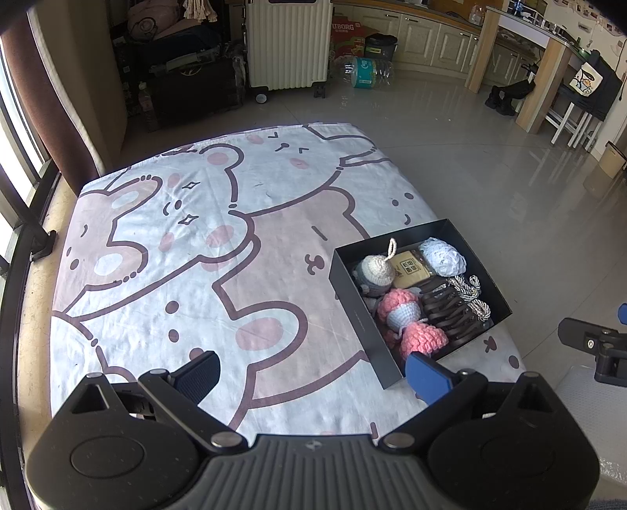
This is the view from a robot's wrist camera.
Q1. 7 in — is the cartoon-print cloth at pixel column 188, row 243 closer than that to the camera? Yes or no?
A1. No

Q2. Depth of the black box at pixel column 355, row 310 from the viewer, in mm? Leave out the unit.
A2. 356

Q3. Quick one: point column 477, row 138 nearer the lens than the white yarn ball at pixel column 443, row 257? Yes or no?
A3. No

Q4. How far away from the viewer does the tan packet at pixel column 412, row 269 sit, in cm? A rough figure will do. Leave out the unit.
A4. 40

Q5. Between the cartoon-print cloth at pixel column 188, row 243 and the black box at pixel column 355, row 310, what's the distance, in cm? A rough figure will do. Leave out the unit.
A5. 28

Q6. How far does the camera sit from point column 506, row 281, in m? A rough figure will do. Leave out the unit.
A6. 0.66

